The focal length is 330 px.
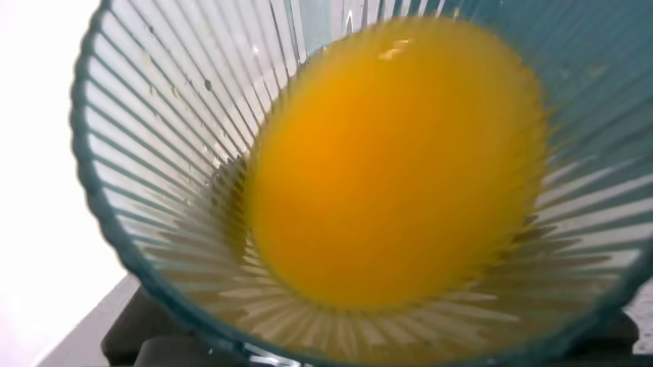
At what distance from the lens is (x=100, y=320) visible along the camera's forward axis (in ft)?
1.76

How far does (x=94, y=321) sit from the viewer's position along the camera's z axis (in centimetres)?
54.5
